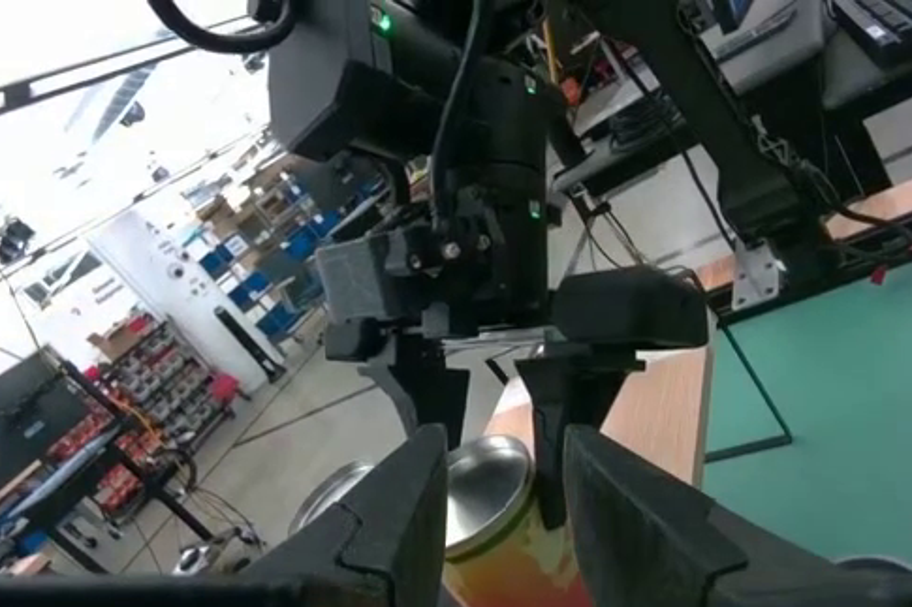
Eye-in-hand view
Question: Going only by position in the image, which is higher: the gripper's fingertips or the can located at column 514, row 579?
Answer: the gripper's fingertips

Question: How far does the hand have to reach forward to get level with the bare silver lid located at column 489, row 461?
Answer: 155 mm

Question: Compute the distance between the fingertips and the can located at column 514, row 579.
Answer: 173 mm

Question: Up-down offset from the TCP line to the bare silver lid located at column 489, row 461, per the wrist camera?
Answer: 95 mm down

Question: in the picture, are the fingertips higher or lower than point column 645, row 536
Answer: higher

